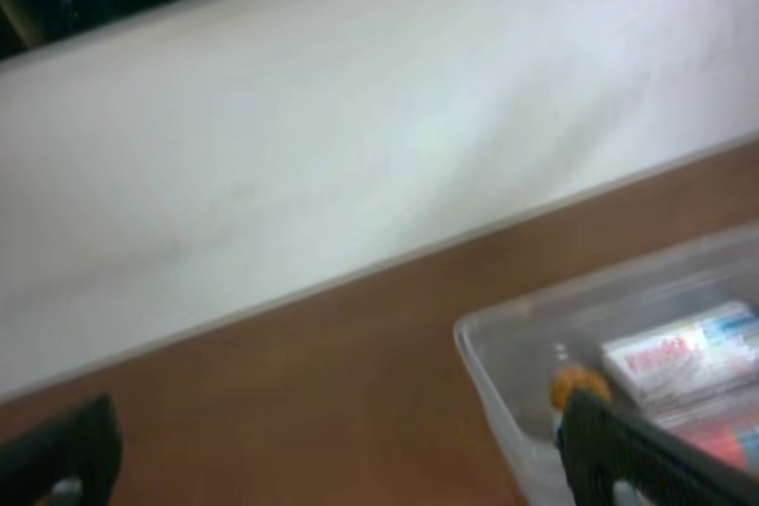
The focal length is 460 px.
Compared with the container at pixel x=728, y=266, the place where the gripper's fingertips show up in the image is lower.
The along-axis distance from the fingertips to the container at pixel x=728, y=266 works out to 259 mm.
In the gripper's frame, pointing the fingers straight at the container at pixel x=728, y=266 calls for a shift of 316 mm to the right and 100 mm down.
